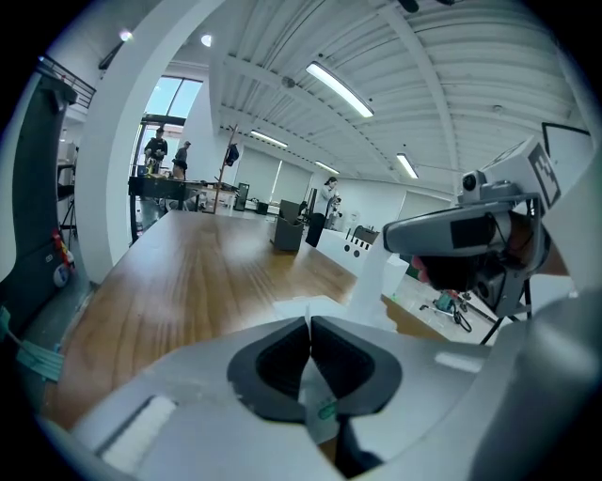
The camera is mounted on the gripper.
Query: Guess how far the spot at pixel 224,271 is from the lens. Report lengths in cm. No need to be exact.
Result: Looks like 26 centimeters.
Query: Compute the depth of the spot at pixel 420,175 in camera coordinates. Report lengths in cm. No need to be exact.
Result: 302 centimeters.
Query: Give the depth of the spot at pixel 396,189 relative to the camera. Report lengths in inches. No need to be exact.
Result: It's 151 inches away.
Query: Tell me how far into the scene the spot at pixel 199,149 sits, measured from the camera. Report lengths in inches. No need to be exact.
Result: It's about 147 inches away.
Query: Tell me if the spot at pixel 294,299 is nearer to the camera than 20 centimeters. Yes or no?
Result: No
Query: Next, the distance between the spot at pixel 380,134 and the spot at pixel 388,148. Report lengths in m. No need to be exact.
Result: I'd say 0.54 meters.
